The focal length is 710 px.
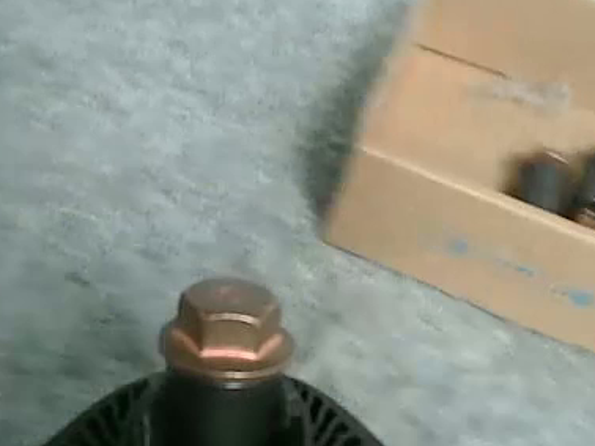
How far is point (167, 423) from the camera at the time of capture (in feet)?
0.37

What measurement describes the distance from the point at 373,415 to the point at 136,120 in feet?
0.52

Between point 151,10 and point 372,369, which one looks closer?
point 372,369

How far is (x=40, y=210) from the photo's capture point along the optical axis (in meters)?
0.26

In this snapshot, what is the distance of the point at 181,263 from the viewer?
0.828 feet

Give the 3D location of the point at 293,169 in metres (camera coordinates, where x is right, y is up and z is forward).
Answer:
(-0.002, 0.022, 0.298)

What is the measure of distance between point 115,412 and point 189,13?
28.4 cm

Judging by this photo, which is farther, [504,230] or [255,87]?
[255,87]

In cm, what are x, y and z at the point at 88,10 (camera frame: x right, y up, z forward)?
(-10.1, 10.2, 34.4)

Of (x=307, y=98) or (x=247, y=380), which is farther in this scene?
(x=307, y=98)

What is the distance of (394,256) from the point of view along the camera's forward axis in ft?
0.86

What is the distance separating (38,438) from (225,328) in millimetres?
122

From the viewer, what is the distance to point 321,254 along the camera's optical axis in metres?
0.27

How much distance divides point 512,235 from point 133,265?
0.13 m

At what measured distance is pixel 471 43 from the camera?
35.8 centimetres

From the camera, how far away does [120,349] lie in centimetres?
22.4

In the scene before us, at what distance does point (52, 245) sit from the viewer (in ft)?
0.81

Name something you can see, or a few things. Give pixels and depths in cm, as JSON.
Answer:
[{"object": "copper bolt", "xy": [225, 328], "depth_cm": 10.6}]
